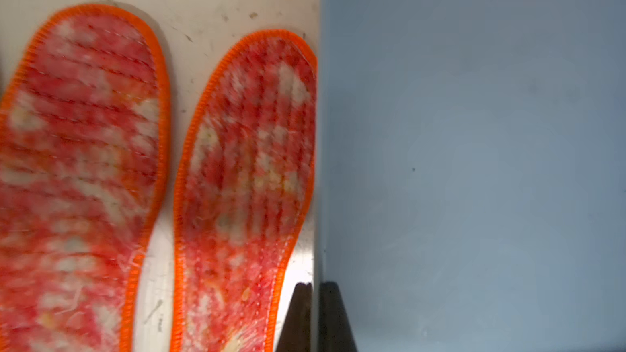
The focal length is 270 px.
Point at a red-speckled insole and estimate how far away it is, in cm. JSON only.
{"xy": [243, 182], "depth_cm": 15.1}
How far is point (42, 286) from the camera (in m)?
0.13
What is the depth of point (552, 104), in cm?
12.5
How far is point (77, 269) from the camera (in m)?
0.13
